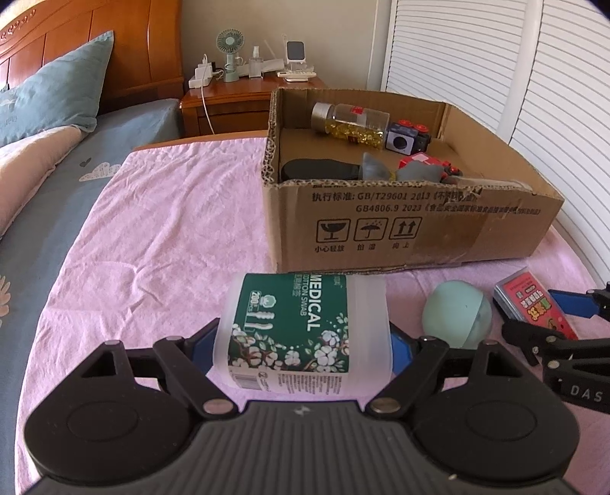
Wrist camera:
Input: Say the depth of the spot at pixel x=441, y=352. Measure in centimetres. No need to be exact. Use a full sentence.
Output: In this image, the depth of the spot at pixel x=441, y=352 is roughly 8 cm.
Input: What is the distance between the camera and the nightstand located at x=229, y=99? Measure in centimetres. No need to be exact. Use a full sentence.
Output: From the lens, the nightstand located at x=229, y=99 is about 72 cm away.
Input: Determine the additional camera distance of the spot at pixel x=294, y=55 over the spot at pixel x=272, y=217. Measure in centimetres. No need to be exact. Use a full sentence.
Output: The offset in depth of the spot at pixel x=294, y=55 relative to the spot at pixel x=272, y=217 is 64 cm.
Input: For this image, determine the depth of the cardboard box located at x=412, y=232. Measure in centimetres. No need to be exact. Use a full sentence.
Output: The distance from the camera to the cardboard box located at x=412, y=232 is 18 cm.
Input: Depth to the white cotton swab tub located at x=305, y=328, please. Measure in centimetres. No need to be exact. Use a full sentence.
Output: Measured from the camera, the white cotton swab tub located at x=305, y=328 is 12 cm away.
